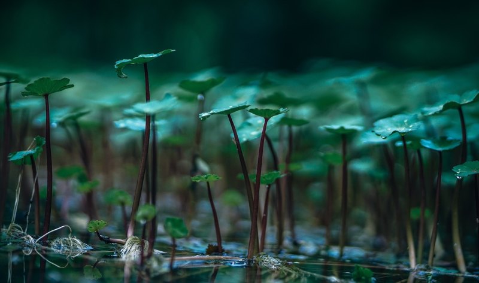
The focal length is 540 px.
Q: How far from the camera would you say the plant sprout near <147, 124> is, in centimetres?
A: 30.6
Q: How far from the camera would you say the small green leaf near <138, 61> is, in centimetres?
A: 29.1
